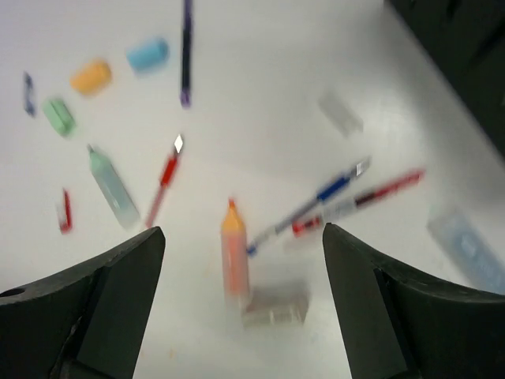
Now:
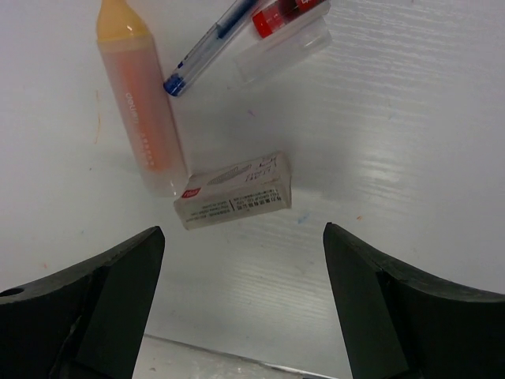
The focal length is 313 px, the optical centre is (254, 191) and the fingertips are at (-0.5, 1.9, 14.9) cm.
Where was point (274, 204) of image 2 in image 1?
[295, 321]
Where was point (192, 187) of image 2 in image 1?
[251, 303]
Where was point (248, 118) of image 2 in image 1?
[286, 272]
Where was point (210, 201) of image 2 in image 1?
[259, 314]
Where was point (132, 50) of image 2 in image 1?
[235, 235]
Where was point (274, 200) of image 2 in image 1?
[295, 319]
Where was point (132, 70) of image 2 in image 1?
[233, 243]
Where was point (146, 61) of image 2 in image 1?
[240, 240]
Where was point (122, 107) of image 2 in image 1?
[224, 260]
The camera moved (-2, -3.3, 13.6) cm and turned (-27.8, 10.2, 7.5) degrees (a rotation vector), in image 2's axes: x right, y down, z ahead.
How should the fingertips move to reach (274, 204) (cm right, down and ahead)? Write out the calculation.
Match in image 1: (295, 321)
Lens distortion: small
Corrected for the turn = (295, 321) rotated by (27.8, -10.2, -7.5) degrees = (243, 160)
Disparity in y = 160 − 204 = -44 px
Pixels from centre = 160 − 191 = -31 px
Depth = (focal length × move down − pixels from centre × move ahead) ÷ disparity = (313 × (-3.3) − (-31) × 13.6) ÷ (-44) = (-1032.9 − (-421.6)) ÷ (-44) = -611.3 ÷ (-44) = 13.9 cm
Right of the camera = (x − centre x) × depth ÷ focal length = (274 − 254) × 13.9 ÷ 313 = 0.9 cm
Down from the camera = (y − centre y) × depth ÷ focal length = (204 − 191) × 13.9 ÷ 313 = 0.6 cm
From the fingertips = (right, down, depth) − fingertips = (0.9, 0.6, 13.9) − (-0.5, 1.9, 14.9) = (1.4, -1.3, -1.0) cm
Between the fingers? maybe
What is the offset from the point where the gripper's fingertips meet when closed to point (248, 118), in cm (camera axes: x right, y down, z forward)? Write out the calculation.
Match in image 1: (286, 272)
Lens distortion: small
Corrected for the turn = (286, 272) rotated by (27.8, -10.2, -7.5) degrees = (229, 116)
Disparity in x = 229 − 248 = -19 px
Pixels from centre = 229 − 254 = -25 px
Depth = (focal length × move right − pixels from centre × move ahead) ÷ disparity = (313 × (-2) − (-25) × 13.6) ÷ (-19) = (-626 − (-340)) ÷ (-19) = -286 ÷ (-19) = 15.1 cm
Right of the camera = (x − centre x) × depth ÷ focal length = (248 − 254) × 15.1 ÷ 313 = -0.3 cm
Down from the camera = (y − centre y) × depth ÷ focal length = (118 − 191) × 15.1 ÷ 313 = -3.5 cm
From the fingertips = (right, down, depth) − fingertips = (-0.3, -3.5, 15.1) − (-0.5, 1.9, 14.9) = (0.2, -5.4, 0.2) cm
Between the fingers? no
